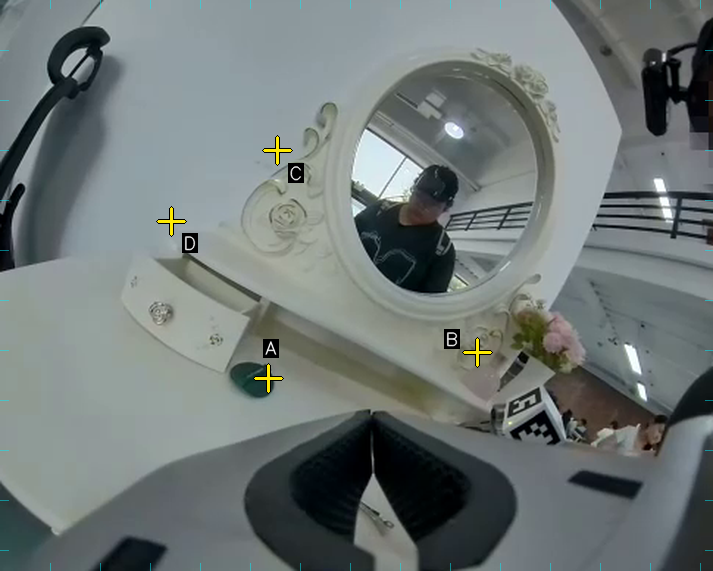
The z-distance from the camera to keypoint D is 412 mm.
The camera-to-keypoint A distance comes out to 259 mm.
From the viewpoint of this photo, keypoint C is 409 mm away.
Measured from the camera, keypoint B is 467 mm away.
